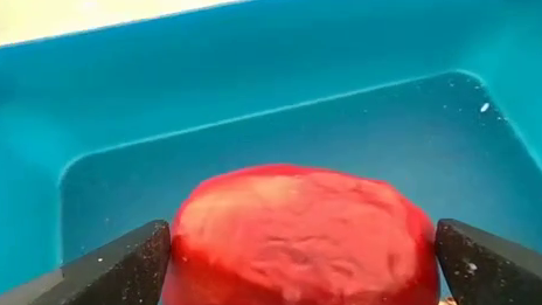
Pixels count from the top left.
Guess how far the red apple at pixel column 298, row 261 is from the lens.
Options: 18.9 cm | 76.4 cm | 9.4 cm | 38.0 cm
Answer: 9.4 cm
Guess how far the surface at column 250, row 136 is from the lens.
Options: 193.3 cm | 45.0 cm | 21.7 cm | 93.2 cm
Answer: 21.7 cm
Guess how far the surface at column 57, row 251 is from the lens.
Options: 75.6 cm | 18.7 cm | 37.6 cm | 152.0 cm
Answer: 18.7 cm
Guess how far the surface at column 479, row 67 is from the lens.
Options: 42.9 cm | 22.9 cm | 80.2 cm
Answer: 22.9 cm
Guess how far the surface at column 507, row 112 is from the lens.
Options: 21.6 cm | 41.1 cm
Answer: 21.6 cm
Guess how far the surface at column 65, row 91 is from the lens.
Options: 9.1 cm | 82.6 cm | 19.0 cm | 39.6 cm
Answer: 19.0 cm
